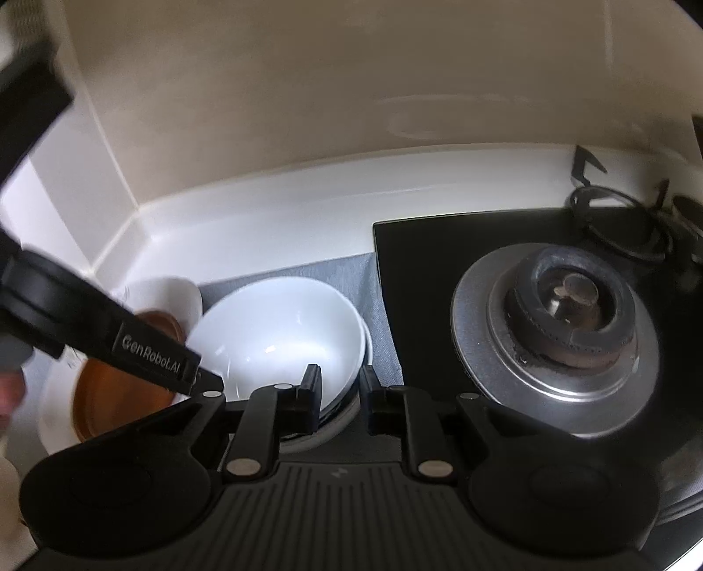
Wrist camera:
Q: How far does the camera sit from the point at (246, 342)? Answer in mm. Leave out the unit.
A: 190
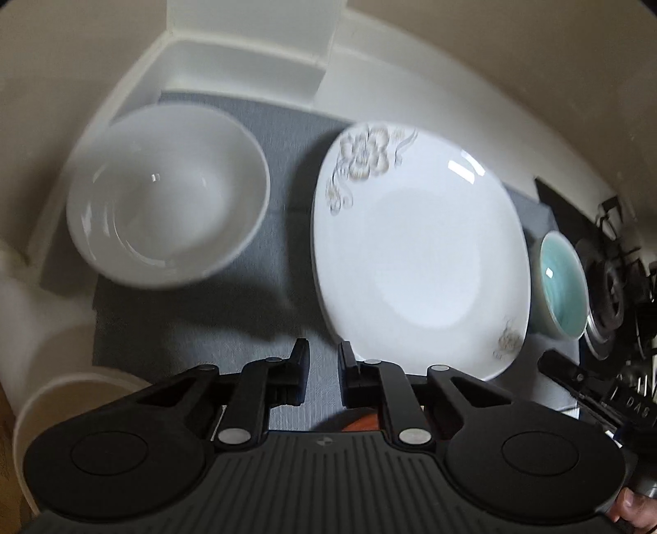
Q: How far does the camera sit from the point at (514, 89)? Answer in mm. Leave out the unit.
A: 328
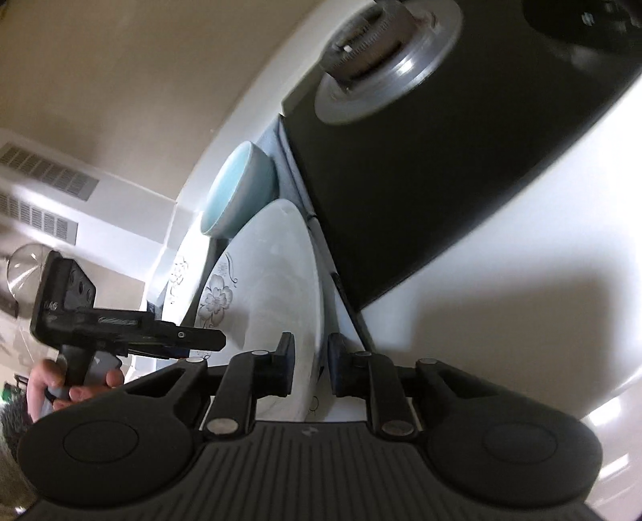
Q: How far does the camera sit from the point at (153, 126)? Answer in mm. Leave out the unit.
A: 502
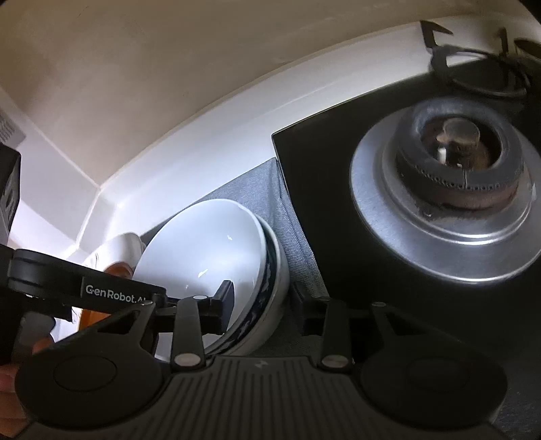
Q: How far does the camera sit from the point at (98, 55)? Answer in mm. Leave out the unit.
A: 253
